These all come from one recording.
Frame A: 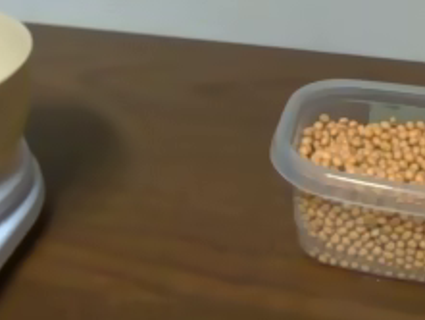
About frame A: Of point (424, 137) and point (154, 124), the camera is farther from point (154, 124).
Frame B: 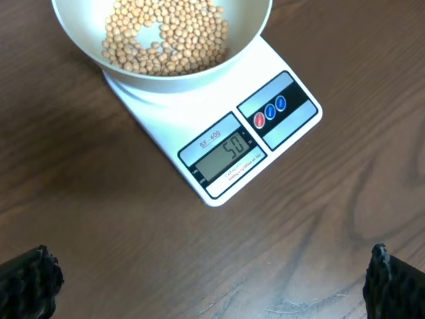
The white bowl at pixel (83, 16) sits 264 mm from the camera.
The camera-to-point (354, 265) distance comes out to 301 mm.
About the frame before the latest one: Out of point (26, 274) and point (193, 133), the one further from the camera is point (193, 133).
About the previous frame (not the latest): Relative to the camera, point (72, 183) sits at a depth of 432 mm.
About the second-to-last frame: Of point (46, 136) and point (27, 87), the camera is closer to point (27, 87).
